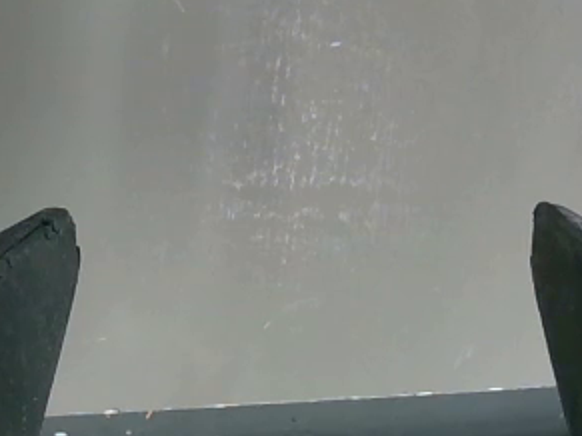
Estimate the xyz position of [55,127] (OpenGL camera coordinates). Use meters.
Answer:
(-0.079, 0.031, -0.261)

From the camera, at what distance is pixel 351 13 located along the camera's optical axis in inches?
11.38

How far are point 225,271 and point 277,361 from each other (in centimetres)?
4.5

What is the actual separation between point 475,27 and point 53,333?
0.228 meters

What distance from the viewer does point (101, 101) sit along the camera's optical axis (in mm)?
264

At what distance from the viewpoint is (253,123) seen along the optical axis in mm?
286

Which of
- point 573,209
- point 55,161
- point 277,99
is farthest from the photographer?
point 573,209

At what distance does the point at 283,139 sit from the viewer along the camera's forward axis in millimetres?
292

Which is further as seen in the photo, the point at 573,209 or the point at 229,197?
the point at 573,209

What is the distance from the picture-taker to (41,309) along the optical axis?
0.131 metres

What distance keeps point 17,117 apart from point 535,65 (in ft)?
0.683

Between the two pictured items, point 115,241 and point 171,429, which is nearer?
point 115,241

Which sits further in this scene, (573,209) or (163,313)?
(573,209)

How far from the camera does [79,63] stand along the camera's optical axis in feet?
0.846

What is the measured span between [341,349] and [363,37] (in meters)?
0.126

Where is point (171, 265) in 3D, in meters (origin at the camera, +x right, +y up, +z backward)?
(-0.044, -0.017, -0.289)

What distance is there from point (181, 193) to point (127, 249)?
2.7cm

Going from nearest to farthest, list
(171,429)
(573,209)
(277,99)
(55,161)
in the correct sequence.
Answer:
(55,161)
(277,99)
(171,429)
(573,209)

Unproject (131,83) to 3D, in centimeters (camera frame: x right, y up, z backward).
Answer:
(-5.5, 4.7, -26.6)

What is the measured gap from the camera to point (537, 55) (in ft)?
1.063

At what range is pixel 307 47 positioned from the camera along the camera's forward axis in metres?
0.286

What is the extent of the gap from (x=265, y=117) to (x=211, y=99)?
2.2cm

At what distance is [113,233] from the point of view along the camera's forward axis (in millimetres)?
277
